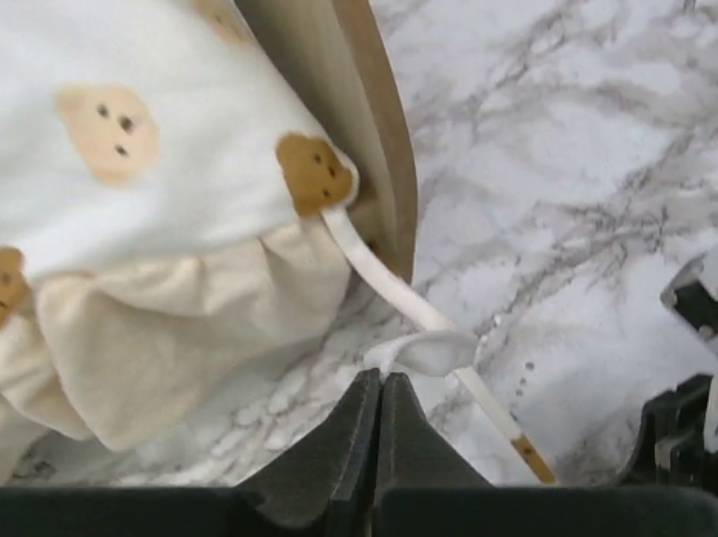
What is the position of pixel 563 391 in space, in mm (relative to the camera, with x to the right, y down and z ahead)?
(134, 81, 382)

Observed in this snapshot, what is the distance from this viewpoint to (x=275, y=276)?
0.910ft

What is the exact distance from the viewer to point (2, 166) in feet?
0.770

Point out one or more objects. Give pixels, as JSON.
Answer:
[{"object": "white tie", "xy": [385, 279]}]

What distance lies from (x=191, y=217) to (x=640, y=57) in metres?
0.382

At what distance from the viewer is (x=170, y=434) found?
0.389 meters

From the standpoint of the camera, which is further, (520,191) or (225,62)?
(520,191)

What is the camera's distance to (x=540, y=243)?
1.362 ft

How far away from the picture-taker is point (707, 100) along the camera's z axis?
443mm

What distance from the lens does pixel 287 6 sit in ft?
0.841

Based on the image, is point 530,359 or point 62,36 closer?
point 62,36

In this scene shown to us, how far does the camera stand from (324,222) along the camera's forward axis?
27.8 centimetres

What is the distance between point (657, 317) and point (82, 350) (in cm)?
34.5

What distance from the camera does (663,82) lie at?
45.1 centimetres

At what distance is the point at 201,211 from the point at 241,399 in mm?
183

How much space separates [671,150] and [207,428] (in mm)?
381

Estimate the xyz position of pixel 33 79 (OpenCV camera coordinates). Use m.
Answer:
(-0.118, -0.068, 0.234)

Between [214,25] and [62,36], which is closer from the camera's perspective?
[62,36]
